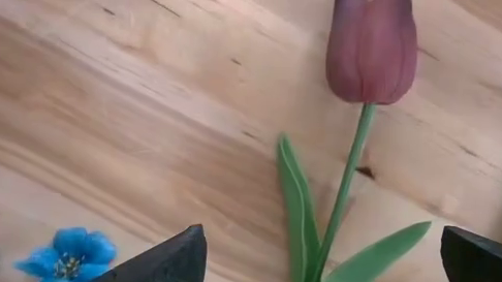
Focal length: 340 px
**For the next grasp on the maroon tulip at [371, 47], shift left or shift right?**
right

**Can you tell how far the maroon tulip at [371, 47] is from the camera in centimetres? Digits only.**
12.4

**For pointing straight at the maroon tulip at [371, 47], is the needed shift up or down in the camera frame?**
up

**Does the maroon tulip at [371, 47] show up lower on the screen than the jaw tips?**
no

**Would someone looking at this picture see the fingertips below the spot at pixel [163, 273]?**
no

